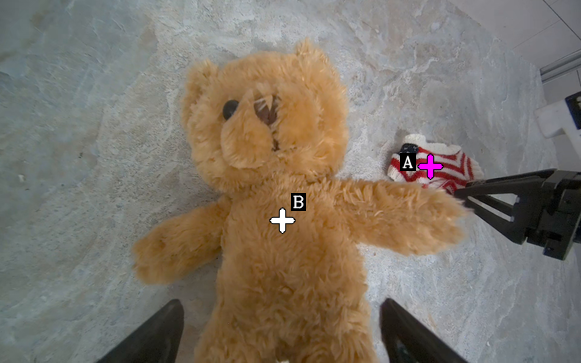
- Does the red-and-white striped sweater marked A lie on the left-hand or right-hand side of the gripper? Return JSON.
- {"estimate": "right"}
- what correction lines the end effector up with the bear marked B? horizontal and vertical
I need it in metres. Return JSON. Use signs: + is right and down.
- {"right_m": 0.003, "down_m": -0.019}
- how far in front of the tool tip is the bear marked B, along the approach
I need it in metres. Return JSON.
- {"estimate_m": 0.041}
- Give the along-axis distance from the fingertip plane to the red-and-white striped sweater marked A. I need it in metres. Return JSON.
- {"estimate_m": 0.208}
